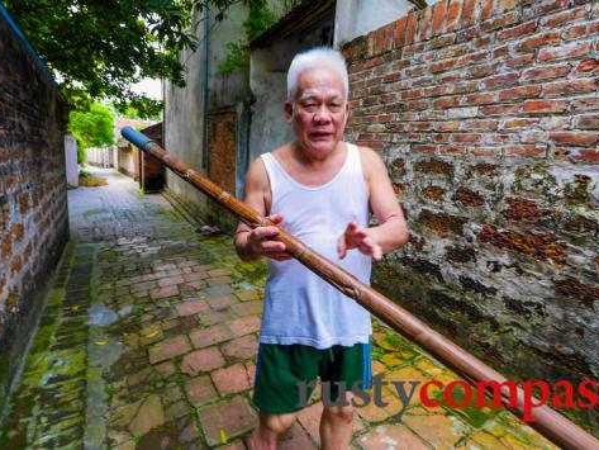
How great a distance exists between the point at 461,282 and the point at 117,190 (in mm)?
15750

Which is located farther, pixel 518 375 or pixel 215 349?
pixel 215 349

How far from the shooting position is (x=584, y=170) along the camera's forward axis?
1901 millimetres

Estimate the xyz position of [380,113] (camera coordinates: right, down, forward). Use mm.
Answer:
(820, -1125, 3316)

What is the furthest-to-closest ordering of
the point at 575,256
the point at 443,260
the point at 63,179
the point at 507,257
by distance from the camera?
1. the point at 63,179
2. the point at 443,260
3. the point at 507,257
4. the point at 575,256

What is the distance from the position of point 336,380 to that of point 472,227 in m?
1.69

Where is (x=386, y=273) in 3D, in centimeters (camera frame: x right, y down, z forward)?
(91, 50, 340)

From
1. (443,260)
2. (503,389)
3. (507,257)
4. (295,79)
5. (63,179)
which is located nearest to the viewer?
(503,389)

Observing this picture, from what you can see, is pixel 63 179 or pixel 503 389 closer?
pixel 503 389

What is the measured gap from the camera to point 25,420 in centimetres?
214

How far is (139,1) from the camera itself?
393 cm

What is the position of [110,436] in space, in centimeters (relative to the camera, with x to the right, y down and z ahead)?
(-115, 129, 203)

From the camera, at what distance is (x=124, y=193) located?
1414cm

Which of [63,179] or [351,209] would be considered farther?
[63,179]

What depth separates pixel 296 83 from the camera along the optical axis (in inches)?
53.8

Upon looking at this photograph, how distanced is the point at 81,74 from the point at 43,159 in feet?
10.8

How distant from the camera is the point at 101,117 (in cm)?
3393

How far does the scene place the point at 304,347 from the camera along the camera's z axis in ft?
4.83

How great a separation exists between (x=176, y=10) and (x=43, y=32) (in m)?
3.17

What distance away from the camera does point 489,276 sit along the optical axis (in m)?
2.46

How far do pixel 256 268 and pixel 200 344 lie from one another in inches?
80.5

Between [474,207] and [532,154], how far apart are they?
544 millimetres

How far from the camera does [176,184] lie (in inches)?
459
